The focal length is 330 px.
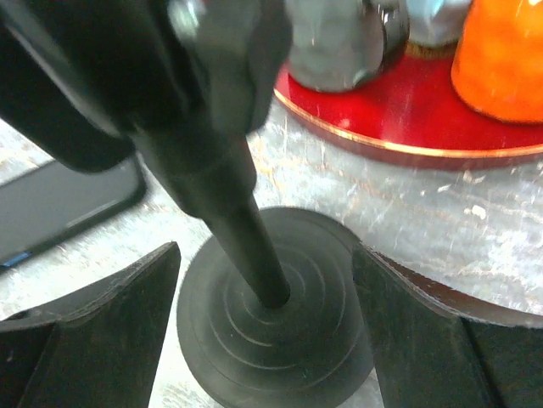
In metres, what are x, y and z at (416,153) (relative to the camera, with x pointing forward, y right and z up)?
(0.188, 0.083, 0.029)

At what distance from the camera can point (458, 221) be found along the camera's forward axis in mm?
191

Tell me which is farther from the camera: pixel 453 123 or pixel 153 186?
pixel 153 186

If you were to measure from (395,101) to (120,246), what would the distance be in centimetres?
21.9

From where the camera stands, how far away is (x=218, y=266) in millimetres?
188

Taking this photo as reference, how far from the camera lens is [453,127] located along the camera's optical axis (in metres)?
0.220

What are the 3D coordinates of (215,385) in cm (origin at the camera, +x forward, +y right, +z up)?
(16.0, -2.7, -8.8)

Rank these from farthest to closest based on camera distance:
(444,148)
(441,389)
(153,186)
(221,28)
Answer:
(153,186)
(444,148)
(441,389)
(221,28)

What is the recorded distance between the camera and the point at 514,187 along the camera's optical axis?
0.196 m

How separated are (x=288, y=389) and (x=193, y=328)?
59 mm

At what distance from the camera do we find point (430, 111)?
0.754 ft

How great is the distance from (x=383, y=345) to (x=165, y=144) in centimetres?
9.7

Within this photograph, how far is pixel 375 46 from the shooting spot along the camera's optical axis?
20.5 centimetres

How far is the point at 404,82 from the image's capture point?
249 mm

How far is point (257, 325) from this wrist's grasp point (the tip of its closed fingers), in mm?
44

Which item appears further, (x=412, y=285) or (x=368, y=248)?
(x=368, y=248)

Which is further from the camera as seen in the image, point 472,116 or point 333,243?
point 472,116

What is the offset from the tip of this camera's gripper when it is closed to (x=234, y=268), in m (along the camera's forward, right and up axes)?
(0.034, -0.018, -0.014)

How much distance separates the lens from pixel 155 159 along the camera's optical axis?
7.1cm

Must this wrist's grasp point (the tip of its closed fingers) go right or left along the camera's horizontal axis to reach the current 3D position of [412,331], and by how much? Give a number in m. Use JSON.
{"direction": "right", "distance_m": 0.041}

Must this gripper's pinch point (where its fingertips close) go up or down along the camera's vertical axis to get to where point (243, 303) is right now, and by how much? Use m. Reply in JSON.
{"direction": "down", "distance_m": 0.031}

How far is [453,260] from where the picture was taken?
180 millimetres

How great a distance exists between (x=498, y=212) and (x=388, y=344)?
131 mm

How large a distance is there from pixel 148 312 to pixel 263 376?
0.240 feet

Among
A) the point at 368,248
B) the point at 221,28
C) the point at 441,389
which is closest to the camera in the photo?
the point at 221,28

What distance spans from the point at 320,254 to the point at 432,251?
64 mm

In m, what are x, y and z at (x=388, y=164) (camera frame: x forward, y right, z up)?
(0.219, 0.078, 0.027)
